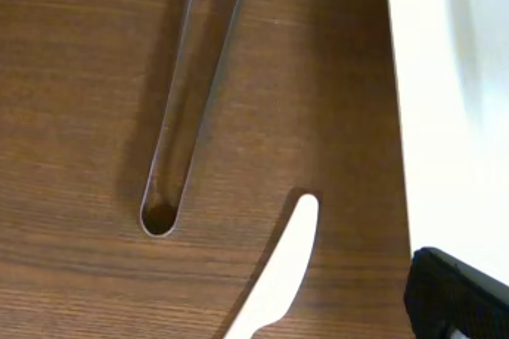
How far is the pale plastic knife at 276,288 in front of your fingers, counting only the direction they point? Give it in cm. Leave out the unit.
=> 12.9
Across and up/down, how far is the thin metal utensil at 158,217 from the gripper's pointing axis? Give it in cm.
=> left 1.5, down 11.0
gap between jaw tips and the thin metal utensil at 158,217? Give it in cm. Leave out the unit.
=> 19.1
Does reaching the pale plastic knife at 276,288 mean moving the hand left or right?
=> right
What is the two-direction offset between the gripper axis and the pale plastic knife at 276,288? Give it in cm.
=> right 5.3, down 14.1
